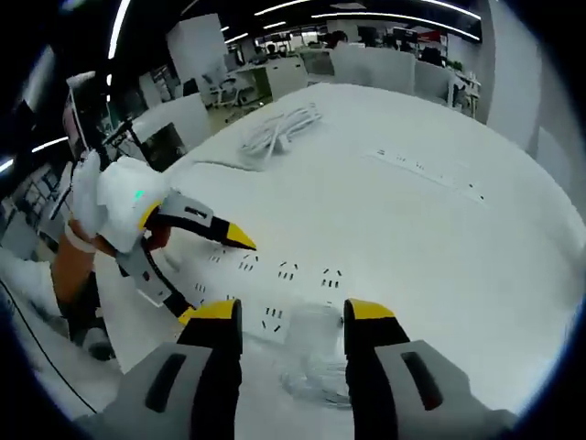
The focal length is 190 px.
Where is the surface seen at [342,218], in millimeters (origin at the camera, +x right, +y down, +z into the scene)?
(67, -1, 252)

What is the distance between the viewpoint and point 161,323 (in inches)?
7.39

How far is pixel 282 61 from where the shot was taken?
82.36 inches

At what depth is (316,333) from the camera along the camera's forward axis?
0.509ft

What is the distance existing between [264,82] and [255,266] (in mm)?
3320

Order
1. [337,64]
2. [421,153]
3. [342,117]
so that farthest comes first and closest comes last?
[337,64] > [342,117] > [421,153]

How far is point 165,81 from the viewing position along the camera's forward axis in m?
2.973

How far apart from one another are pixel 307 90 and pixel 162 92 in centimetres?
470.9

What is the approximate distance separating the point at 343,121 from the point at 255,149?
25.2 cm

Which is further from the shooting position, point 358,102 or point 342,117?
point 358,102

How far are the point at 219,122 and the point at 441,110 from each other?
9.456 ft

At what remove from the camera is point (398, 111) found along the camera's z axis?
0.474 m

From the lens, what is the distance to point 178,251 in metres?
0.256

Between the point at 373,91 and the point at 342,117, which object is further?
the point at 373,91

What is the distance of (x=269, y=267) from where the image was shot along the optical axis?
0.639 ft

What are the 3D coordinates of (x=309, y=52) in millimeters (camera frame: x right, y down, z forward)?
(181, -1809, 1519)

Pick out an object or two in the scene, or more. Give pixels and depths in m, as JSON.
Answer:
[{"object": "charger", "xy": [310, 331], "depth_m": 0.156}, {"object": "long flat strip", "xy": [427, 169], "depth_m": 0.289}]

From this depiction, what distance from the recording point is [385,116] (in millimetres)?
448
